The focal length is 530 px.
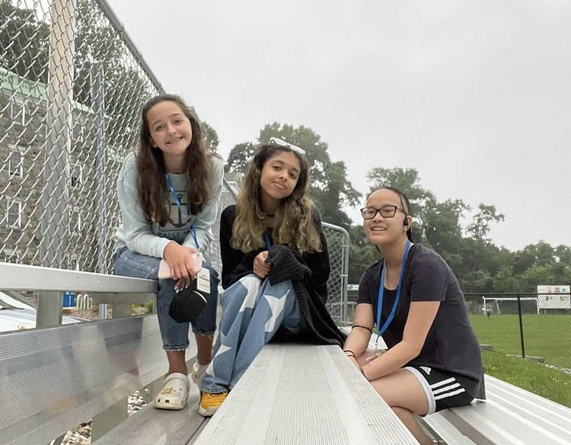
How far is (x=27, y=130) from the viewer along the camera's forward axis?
1.64 meters

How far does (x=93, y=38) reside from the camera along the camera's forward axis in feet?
6.60

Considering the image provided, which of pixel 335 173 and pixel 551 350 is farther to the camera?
pixel 335 173

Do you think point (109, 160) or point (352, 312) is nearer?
point (109, 160)

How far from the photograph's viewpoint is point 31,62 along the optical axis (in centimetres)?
160

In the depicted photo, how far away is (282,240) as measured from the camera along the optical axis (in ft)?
7.17

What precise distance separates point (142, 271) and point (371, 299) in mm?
924

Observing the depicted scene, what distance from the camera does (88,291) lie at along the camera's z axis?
4.33 ft

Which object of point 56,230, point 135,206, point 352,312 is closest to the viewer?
point 56,230

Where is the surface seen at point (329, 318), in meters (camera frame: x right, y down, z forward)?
(0.18, 0.39, 2.14)

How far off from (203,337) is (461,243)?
6116 centimetres

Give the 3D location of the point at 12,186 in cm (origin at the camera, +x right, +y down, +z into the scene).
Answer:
(-82, -11, 160)

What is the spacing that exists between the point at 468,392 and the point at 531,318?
13001mm

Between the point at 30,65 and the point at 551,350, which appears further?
the point at 551,350

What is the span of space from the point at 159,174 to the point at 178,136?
6.7 inches

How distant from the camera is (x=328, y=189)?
50.1m

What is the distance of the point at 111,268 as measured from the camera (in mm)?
2467

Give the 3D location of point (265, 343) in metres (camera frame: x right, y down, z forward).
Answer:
(-0.07, 0.43, 1.92)

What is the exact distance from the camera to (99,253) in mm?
2209

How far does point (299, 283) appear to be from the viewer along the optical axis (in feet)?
6.69

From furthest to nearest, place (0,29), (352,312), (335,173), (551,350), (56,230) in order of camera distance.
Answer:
(335,173) > (551,350) > (352,312) > (56,230) > (0,29)

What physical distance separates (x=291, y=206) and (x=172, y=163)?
1.76 feet

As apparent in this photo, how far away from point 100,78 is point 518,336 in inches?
527
